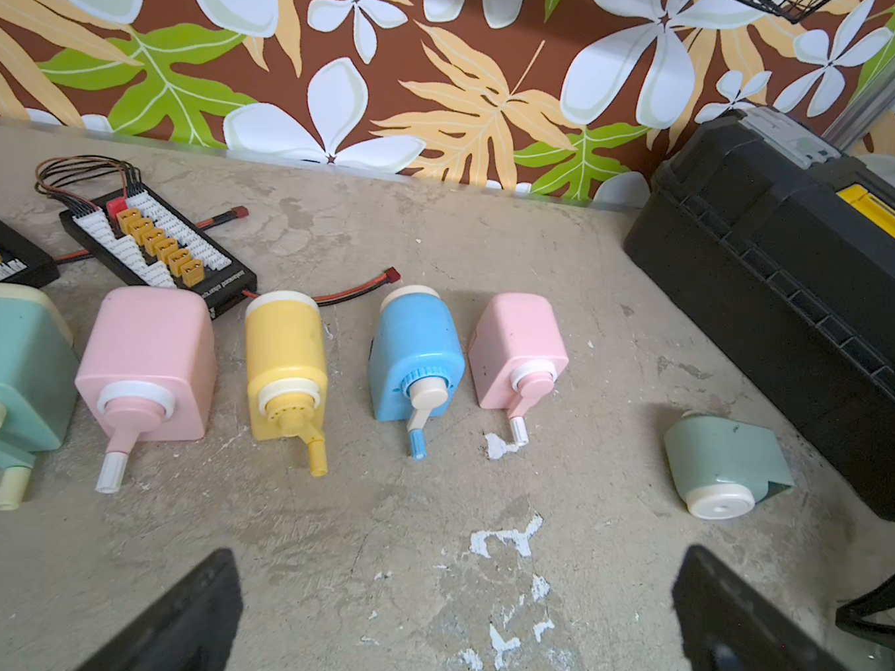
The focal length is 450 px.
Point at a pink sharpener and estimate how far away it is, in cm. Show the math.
Location: (519, 357)
Endpoints: (489, 408), (546, 299)
Apparent span = √((546 − 489)² + (408 − 299)²) = 123 px
True span ≈ 9.7 cm
Depth = focal length × true span / apparent span = 450 × 9.7 / 123 = 35.5 cm
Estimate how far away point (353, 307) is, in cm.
40.5
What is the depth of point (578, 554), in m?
0.330
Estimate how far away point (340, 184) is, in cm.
50.4
